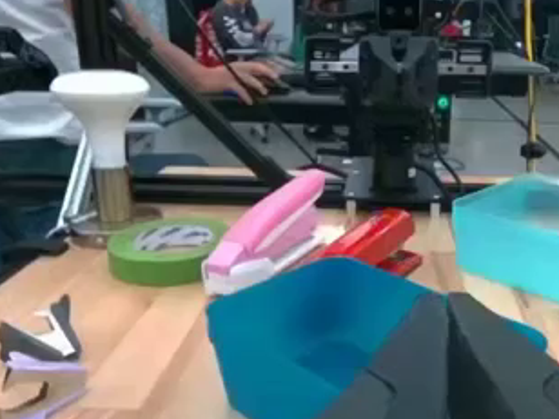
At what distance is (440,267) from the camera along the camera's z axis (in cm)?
57.7

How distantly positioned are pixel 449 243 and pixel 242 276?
0.818 feet

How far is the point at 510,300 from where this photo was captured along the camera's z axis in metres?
0.505

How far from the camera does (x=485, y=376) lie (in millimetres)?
71

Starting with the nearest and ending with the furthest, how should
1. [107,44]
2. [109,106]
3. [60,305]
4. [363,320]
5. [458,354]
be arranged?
[458,354] → [363,320] → [60,305] → [109,106] → [107,44]

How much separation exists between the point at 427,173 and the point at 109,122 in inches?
15.31

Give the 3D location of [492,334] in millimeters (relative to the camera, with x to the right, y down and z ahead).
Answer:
(31, 18, 80)

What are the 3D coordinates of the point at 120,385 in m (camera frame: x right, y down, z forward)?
(-0.104, 0.120, 0.423)

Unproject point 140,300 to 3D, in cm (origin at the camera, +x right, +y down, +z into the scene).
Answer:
(-11.7, 8.0, 54.6)

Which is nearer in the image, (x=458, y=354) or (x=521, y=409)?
(x=521, y=409)

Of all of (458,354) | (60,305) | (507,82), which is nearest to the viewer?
(458,354)

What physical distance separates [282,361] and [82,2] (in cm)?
56.1

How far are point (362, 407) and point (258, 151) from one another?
2.349ft

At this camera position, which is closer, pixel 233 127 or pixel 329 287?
pixel 329 287

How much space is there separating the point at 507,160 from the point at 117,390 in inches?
130.00

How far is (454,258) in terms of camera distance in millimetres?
599

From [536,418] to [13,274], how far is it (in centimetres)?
62.0

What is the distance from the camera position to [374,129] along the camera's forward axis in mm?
721

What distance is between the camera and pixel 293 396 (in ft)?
1.067

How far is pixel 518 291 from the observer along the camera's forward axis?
0.519m

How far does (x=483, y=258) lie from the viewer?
54.5 cm

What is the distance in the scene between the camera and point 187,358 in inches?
17.75

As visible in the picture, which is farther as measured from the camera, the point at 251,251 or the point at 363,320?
the point at 251,251
